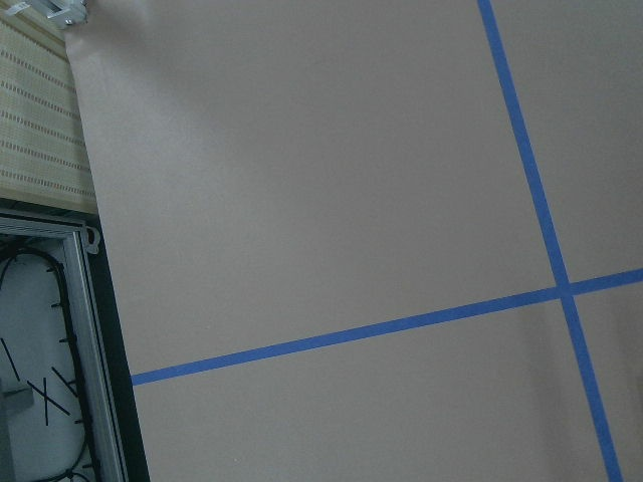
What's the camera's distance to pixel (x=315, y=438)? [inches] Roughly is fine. 16 inches
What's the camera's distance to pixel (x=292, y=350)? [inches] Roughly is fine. 16 inches
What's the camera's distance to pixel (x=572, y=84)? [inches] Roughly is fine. 15 inches
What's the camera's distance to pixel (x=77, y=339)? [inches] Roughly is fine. 51 inches
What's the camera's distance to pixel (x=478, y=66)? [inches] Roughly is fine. 16 inches
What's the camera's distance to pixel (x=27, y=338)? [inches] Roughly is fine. 51 inches
